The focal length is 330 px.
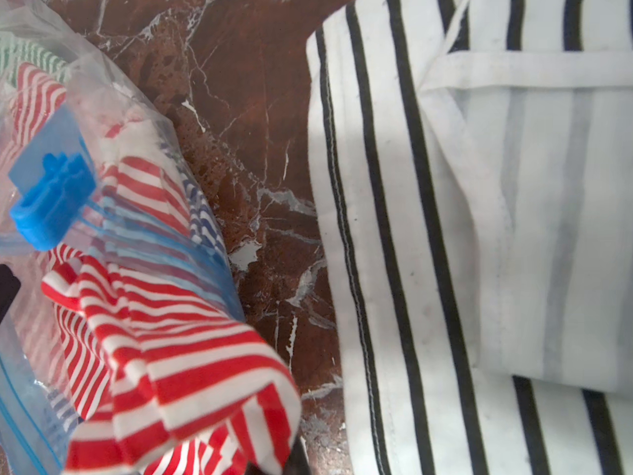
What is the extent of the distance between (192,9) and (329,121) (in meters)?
0.133

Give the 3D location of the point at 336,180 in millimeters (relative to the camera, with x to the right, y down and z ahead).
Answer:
(8, -24, 154)

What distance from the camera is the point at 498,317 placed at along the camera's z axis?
0.123 m

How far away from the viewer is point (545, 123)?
0.409 ft

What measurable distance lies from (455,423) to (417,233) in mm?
69

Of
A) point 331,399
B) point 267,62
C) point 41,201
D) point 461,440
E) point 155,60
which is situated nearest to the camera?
point 41,201

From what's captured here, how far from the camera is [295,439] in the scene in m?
0.082

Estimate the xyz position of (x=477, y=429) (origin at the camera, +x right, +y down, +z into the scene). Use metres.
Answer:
(0.059, 0.067, 0.129)

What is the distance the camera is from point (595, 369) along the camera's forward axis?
115 mm

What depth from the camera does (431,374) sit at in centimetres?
13.9

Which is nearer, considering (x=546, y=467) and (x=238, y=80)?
(x=546, y=467)

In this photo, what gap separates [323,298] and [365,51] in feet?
0.355

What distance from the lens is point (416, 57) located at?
140 millimetres

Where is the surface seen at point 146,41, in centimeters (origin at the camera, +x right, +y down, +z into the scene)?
(-11.8, -12.5, 22.1)

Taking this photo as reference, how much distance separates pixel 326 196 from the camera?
0.515 feet

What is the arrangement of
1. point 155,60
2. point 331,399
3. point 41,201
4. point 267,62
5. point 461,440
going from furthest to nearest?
point 155,60, point 267,62, point 331,399, point 461,440, point 41,201

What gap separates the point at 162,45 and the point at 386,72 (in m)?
0.159

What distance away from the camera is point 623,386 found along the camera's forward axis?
11.2cm

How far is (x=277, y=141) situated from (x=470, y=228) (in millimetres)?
107

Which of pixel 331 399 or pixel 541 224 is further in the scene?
pixel 331 399

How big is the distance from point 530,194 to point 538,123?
23 millimetres

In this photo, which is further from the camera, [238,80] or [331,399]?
[238,80]

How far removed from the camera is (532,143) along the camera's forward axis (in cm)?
12.5
